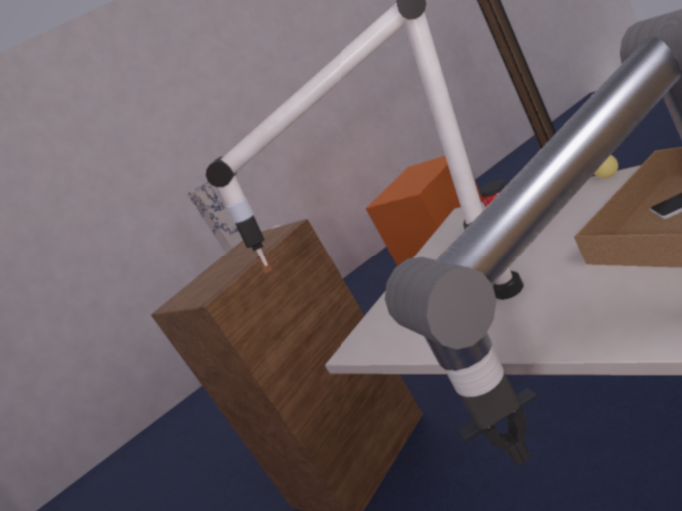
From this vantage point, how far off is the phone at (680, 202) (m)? 1.27m
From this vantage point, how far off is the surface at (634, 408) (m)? 2.08m
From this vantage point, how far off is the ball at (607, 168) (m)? 1.54m
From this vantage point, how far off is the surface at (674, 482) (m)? 1.77m
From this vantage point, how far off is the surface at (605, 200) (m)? 1.48m
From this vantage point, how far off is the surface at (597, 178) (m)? 1.61m
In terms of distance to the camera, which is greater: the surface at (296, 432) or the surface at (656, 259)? the surface at (296, 432)
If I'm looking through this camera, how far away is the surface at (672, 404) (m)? 2.01m
